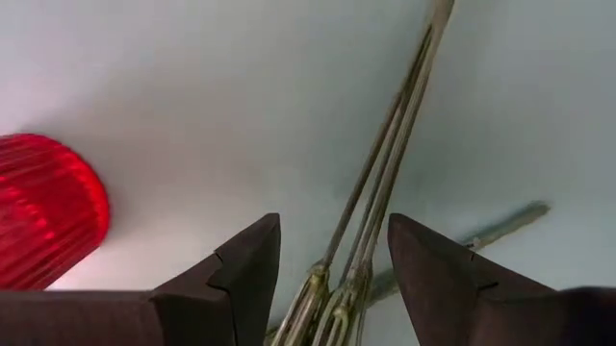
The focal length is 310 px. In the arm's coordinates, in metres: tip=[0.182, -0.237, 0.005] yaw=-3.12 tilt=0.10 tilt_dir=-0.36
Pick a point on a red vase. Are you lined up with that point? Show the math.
Red vase: pixel (43, 211)
Going straight down, the gripper lands at: (339, 203)
Offset right in the image ≈ -0.106 m
Offset up in the image ≈ 0.006 m (as if seen from straight overhead; perspective puts the point's pixel below the landing spot)
Image right, in the arm's axes = (cos(yaw), sin(yaw)) = (cos(-3.12), sin(-3.12)) = (-1.000, -0.022)
Image up, in the arm's axes = (-sin(yaw), cos(yaw)) = (0.022, -1.000)
Move = offset right × image right + offset up × image up = -0.106 × (-1.000, -0.022) + 0.006 × (0.022, -1.000) = (0.106, -0.004) m
Goal = tip + move = (0.182, -0.237) + (0.106, -0.004) = (0.288, -0.241) m
Length of the move = √(0.106² + (-0.004)²) = 0.106 m
Lined up (within 0.02 m)? 0.106 ≥ 0.02, so no
